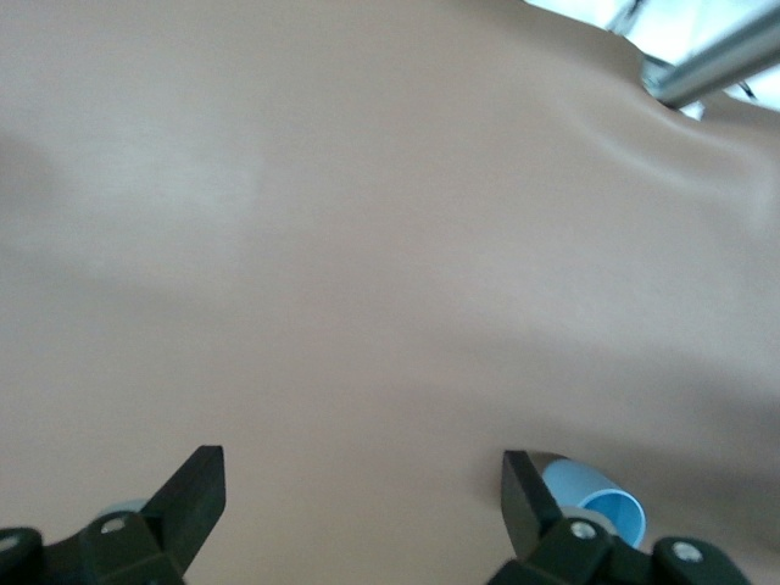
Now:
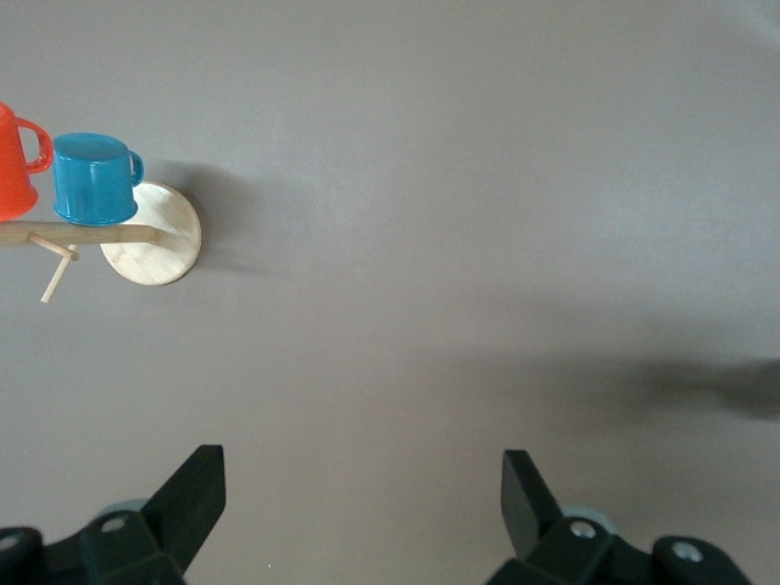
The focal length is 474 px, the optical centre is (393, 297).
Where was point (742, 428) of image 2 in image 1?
[487, 516]
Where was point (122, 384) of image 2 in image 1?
out of view
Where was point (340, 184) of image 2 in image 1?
[88, 161]
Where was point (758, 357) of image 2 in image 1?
[514, 443]
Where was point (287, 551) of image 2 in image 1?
out of view
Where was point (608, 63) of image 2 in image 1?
[410, 101]
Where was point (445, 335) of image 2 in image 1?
[180, 357]
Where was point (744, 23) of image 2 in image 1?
[547, 98]
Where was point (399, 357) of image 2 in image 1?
[121, 372]
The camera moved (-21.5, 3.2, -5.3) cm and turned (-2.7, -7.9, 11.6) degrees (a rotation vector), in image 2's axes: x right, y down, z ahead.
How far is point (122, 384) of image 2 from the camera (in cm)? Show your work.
Same point in image 1: out of view, so can't triangulate
Depth by eye ≈ 63.5 cm
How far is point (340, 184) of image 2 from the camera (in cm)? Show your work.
Same point in image 1: (88, 161)
Lens distortion: small
Corrected for the turn = (88, 161) rotated by (2.7, 7.9, -11.6) degrees = (149, 202)
Parallax in x = 149 − 340 = -191 px
Pixels from centre = 149 − 393 = -244 px
Depth = (focal length × move right − pixels from centre × move ahead) / parallax = (474 × (-21.5) − (-244) × (-5.3)) / (-191) = (-10191 − 1293.2) / (-191) = -11484.2 / (-191) = 60.1 cm
